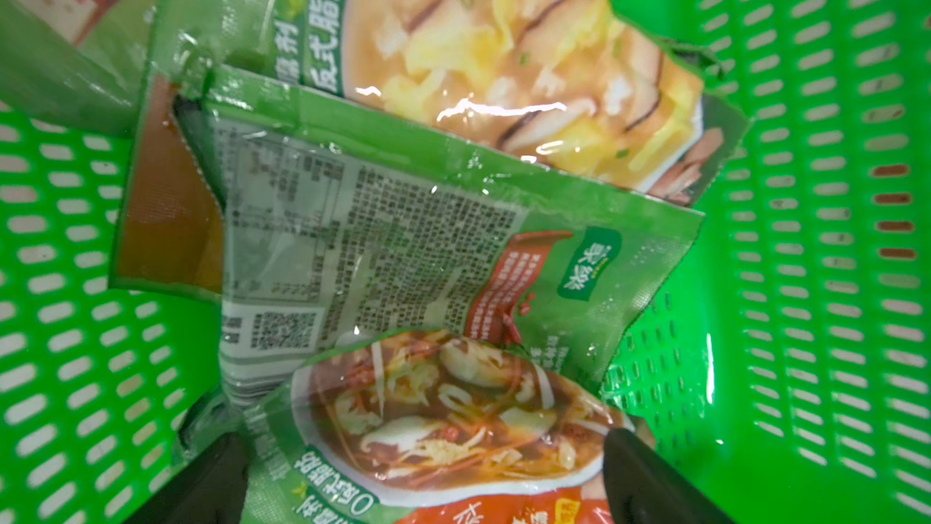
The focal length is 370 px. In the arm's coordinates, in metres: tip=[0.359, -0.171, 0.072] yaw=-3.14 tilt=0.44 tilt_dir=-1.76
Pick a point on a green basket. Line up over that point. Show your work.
Green basket: pixel (788, 365)
Going straight down, the gripper lands at: (424, 445)
Offset right in the picture ≈ 0.137 m
Offset up in the picture ≈ 0.006 m
Picture right, in the arm's axes = (cos(yaw), sin(yaw)) = (cos(-3.14), sin(-3.14)) = (-1.000, -0.002)
Picture up, in the arm's axes = (-sin(yaw), cos(yaw)) = (0.002, -1.000)
Move = offset right * picture right + offset up * picture up = 0.137 * (-1.000, -0.002) + 0.006 * (0.002, -1.000) = (-0.137, -0.006) m
Goal = tip + move = (0.359, -0.171) + (-0.137, -0.006) = (0.222, -0.177) m
Distance to move = sqrt((-0.137)^2 + (-0.006)^2) = 0.137 m
Already lined up (within 0.02 m)? 0.137 >= 0.02, so no
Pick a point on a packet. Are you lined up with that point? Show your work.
Packet: pixel (426, 467)
Going straight down, the gripper lands at: (424, 445)
Offset right in the picture ≈ 0.001 m
Offset up in the picture ≈ -0.006 m
Picture right, in the arm's axes = (cos(yaw), sin(yaw)) = (cos(-3.14), sin(-3.14)) = (-1.000, -0.002)
Picture up, in the arm's axes = (-sin(yaw), cos(yaw)) = (0.002, -1.000)
Move = offset right * picture right + offset up * picture up = 0.001 * (-1.000, -0.002) + (-0.006) * (0.002, -1.000) = (-0.001, 0.006) m
Goal = tip + move = (0.359, -0.171) + (-0.001, 0.006) = (0.358, -0.165) m
Distance to move = sqrt((-0.001)^2 + 0.006^2) = 0.006 m
Lined up (within 0.02 m)? 0.006 < 0.02, so yes
